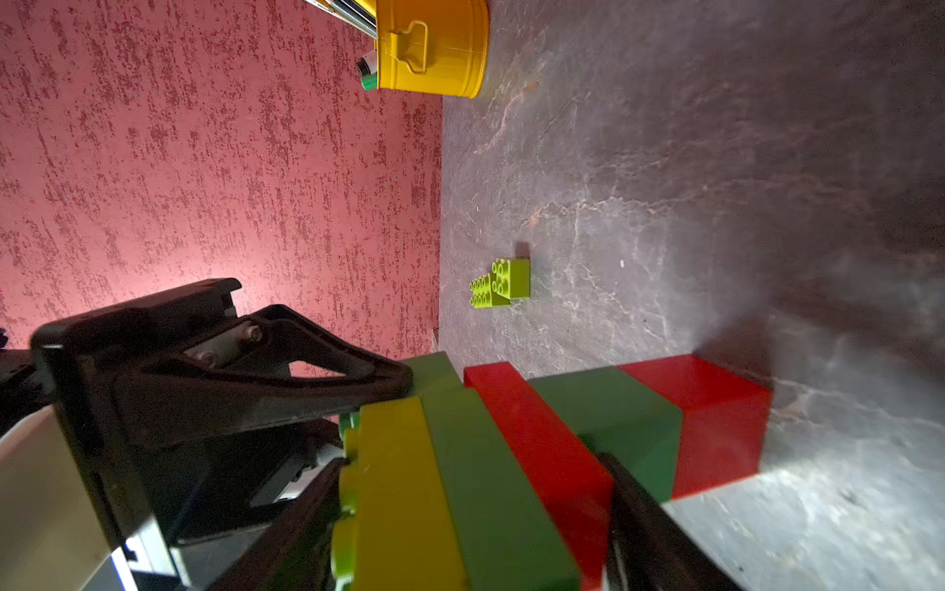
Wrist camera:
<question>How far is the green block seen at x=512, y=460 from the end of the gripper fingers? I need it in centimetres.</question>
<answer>2.2 centimetres</answer>
